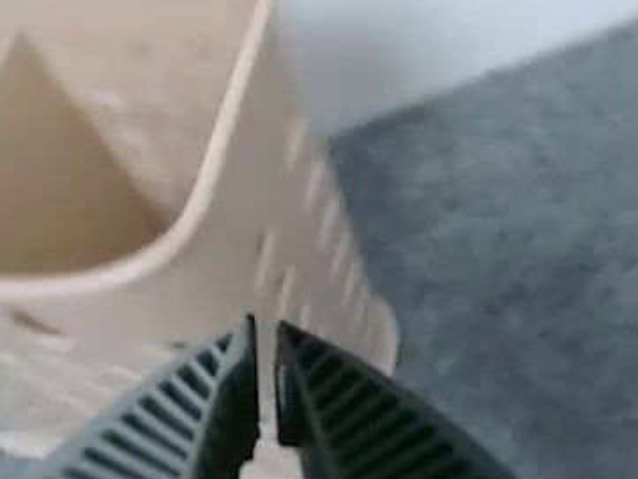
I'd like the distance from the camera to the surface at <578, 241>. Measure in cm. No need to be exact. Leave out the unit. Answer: 27
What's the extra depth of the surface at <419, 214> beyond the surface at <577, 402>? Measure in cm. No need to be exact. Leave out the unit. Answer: 4
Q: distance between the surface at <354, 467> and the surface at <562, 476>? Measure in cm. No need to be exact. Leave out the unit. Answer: 17
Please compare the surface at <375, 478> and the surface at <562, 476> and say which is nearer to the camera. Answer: surface at <375, 478>
